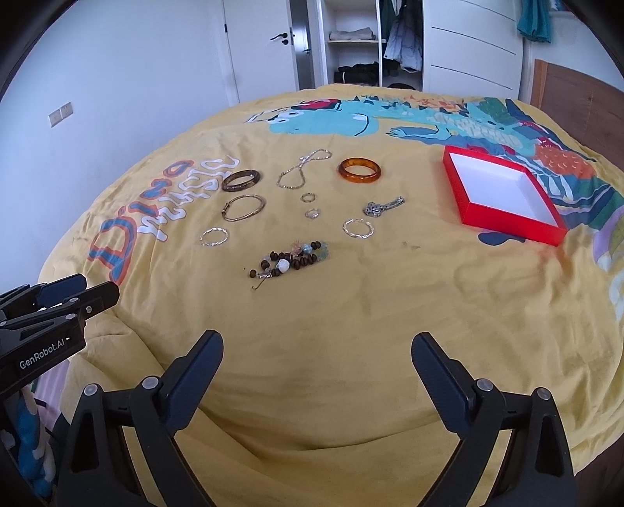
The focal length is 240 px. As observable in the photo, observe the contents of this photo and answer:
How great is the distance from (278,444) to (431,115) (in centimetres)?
93.1

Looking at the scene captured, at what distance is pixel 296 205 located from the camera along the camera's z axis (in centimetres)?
34.7

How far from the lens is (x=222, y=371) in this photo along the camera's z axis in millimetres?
188

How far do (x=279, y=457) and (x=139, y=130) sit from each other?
1.950 m

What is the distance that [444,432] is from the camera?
137 millimetres

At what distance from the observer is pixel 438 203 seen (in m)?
0.325

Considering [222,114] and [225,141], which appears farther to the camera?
[222,114]

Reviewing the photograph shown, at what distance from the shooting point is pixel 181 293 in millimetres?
248

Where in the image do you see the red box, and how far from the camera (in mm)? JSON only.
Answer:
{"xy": [503, 195], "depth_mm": 334}

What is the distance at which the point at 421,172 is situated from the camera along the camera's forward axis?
0.386m

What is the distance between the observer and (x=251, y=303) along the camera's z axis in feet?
0.768

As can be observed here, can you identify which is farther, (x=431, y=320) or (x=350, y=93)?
(x=350, y=93)

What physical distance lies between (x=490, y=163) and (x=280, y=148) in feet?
1.517

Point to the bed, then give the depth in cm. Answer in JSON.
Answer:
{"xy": [351, 312], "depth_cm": 22.2}

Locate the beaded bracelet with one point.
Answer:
(291, 263)

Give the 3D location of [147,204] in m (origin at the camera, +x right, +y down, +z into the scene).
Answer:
(-0.348, -0.125, 0.391)

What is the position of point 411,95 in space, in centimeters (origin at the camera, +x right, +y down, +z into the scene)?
(46.6, -84.9, 90.8)

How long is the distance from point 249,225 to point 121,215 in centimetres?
35.2

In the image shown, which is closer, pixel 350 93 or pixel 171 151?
pixel 171 151

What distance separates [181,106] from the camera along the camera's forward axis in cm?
145.6
